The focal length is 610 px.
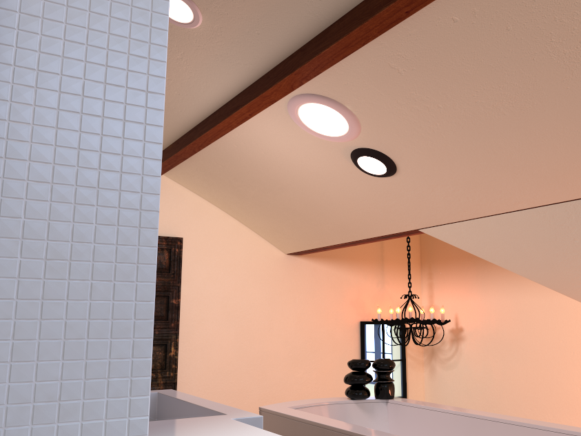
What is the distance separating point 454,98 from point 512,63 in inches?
12.1

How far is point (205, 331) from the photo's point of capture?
4.25 metres

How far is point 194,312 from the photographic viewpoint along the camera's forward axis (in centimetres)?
423

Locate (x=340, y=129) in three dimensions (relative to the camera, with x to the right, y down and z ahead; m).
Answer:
(0.23, -0.41, 2.82)

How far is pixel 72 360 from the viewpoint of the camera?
560 mm

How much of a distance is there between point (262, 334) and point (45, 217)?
13.1 feet

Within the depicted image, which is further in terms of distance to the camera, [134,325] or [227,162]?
[227,162]

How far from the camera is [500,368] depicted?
175 inches

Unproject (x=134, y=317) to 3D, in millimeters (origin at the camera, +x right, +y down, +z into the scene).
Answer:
(-151, 96, 593)

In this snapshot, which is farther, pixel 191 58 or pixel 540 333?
pixel 540 333

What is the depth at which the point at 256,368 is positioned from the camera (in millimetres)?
4405

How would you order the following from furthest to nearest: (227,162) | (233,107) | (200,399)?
(227,162), (233,107), (200,399)

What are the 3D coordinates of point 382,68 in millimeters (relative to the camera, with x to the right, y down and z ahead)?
(356, -574, 2348)

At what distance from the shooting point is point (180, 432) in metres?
1.16

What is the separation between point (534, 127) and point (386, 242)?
2.94 meters

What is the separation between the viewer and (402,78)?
2354 millimetres

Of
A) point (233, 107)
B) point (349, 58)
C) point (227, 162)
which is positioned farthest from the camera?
point (227, 162)

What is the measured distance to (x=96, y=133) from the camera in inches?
23.8

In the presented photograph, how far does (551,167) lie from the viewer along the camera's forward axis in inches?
95.0

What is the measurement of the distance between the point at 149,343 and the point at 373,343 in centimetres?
450

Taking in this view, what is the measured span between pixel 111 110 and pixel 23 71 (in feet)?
0.28

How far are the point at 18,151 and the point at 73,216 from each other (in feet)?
0.25
